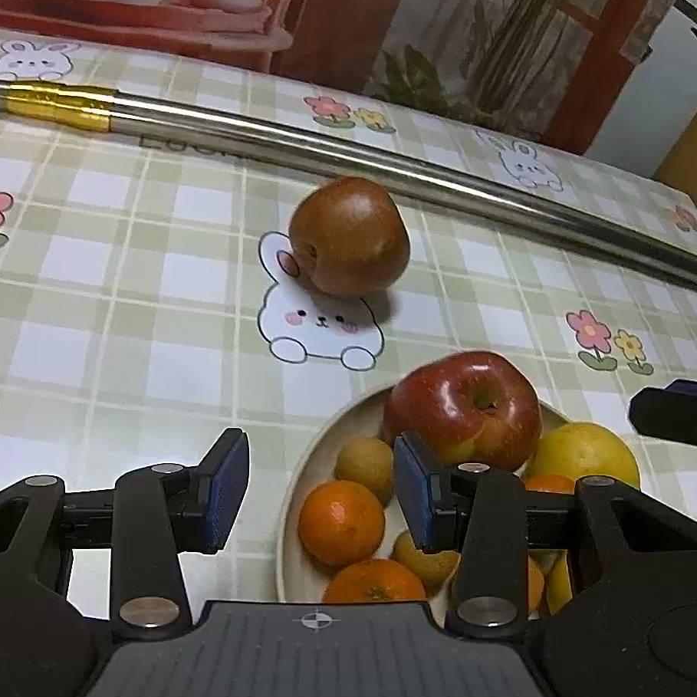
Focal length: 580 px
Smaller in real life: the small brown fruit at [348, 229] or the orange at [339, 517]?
orange

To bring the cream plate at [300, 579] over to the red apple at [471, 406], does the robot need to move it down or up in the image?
up

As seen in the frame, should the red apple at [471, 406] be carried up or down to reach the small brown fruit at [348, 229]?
up

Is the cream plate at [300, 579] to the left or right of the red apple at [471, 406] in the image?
left

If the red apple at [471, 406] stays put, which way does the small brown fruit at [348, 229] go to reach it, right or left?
right

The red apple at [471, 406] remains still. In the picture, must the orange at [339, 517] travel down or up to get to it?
up

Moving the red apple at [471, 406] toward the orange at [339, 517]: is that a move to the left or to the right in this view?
left

